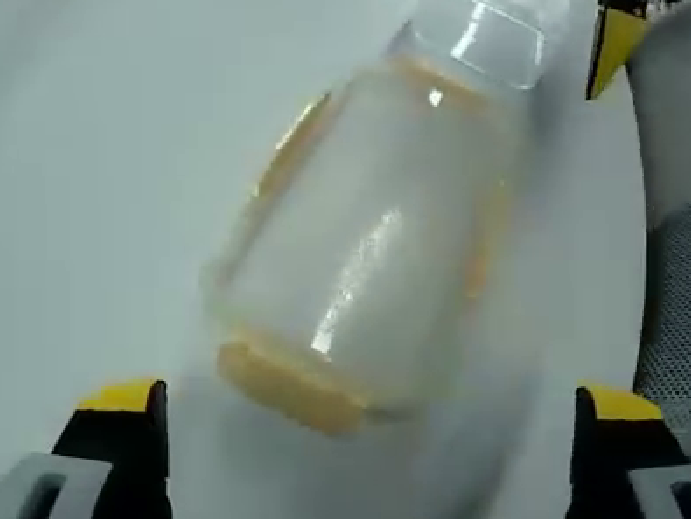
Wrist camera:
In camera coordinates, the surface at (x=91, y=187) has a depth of 0.174 meters.
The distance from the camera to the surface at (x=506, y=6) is 0.269 meters.
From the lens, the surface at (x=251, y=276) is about 0.167 meters away.
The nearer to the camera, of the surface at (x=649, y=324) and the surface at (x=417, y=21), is the surface at (x=649, y=324).
